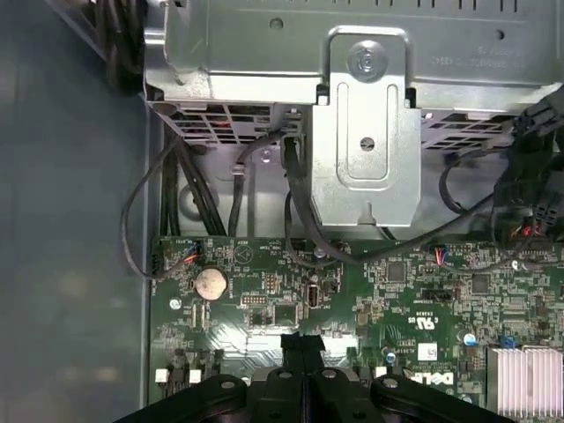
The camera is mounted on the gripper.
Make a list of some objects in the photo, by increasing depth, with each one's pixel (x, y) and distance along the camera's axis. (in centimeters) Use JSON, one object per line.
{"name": "silver metal bracket", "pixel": [365, 156], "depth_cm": 15.3}
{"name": "black cable", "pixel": [300, 197], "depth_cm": 16.1}
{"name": "black cable", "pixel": [453, 205], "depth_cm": 22.7}
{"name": "silver heat sink", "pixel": [528, 383], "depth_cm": 23.1}
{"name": "green circuit board", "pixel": [227, 310], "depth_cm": 23.3}
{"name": "black cable", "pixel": [297, 259], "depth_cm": 23.3}
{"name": "black cable", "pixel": [533, 264], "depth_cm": 23.9}
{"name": "black cable", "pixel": [387, 233], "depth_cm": 24.1}
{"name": "black cable", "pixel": [195, 181], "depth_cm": 24.1}
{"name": "black cable", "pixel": [164, 212], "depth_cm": 24.4}
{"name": "black cable", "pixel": [173, 205], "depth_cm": 24.7}
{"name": "black cable", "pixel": [238, 193], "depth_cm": 24.8}

